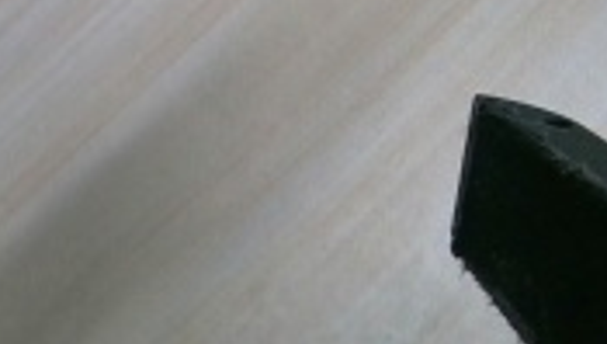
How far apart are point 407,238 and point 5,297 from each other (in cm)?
9.1

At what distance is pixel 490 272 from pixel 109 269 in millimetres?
90

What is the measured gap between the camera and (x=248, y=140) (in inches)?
6.84

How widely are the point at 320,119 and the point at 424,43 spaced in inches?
1.28

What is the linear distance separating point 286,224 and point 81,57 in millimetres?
60

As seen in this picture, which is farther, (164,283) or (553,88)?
(553,88)

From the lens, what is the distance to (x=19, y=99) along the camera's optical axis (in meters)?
0.16

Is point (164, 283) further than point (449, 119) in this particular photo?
No

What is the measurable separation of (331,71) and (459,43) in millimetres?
33

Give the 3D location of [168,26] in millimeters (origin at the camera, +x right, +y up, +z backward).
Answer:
(-31, 34, -171)

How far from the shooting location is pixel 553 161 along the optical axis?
0.290ft

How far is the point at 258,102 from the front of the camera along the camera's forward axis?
0.17 m

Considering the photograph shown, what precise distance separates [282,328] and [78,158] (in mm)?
59

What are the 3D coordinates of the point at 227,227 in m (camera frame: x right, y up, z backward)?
(-0.017, -0.012, -0.170)

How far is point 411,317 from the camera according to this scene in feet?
0.59

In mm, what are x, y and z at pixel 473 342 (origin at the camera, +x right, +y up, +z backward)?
(36, -37, -184)

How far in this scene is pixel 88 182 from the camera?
0.534ft

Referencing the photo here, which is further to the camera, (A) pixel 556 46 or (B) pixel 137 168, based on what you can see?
(A) pixel 556 46

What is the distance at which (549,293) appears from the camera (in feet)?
0.30

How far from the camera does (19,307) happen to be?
0.16 metres

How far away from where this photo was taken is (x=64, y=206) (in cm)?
16.1
